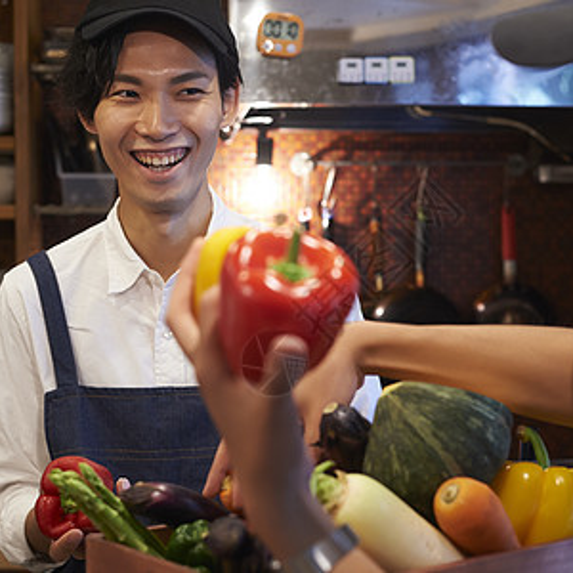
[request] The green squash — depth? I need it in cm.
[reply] 164 cm.
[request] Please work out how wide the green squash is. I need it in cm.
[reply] 16 cm.
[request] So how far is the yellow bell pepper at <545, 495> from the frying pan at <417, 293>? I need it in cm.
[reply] 234 cm.
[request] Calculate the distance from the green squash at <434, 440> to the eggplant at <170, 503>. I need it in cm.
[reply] 28 cm.
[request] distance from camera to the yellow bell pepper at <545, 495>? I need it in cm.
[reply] 167 cm.
